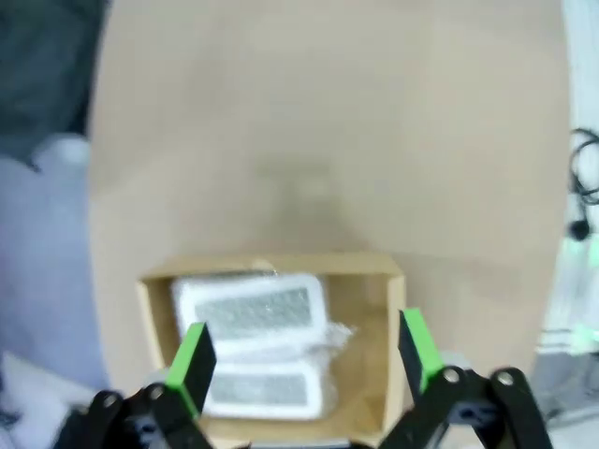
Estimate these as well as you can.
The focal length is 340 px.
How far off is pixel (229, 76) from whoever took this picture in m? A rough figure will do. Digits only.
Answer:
0.34
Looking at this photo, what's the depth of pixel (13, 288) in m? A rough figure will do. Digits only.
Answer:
1.51
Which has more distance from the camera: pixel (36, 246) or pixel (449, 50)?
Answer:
pixel (36, 246)
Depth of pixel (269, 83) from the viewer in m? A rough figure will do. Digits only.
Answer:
0.34
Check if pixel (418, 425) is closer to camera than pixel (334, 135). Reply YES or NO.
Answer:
YES
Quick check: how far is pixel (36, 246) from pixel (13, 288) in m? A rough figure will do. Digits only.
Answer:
0.41
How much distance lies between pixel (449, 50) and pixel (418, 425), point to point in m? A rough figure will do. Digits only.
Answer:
0.37
